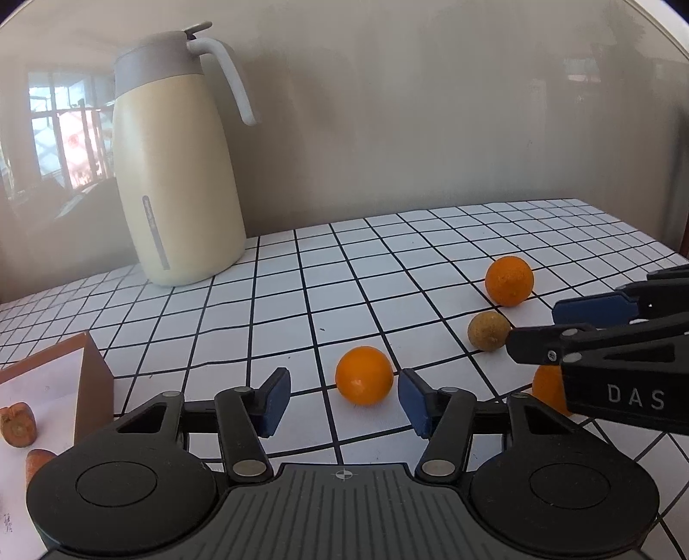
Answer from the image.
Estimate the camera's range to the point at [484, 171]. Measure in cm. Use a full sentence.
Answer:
The estimated depth of the point at [484, 171] from the camera is 45.5 centimetres.
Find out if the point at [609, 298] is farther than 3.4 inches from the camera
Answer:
yes
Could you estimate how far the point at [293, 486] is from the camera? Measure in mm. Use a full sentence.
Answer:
The camera is separated from the point at [293, 486] by 55 millimetres.
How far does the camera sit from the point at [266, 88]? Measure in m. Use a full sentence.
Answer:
The point at [266, 88] has a depth from the camera of 0.348 metres.
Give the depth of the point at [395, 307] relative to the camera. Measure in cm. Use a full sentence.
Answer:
The distance from the camera to the point at [395, 307] is 25.0 centimetres.
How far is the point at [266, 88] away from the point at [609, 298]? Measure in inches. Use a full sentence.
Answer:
A straight line from the point at [266, 88] to the point at [609, 298] would be 16.7 inches long.
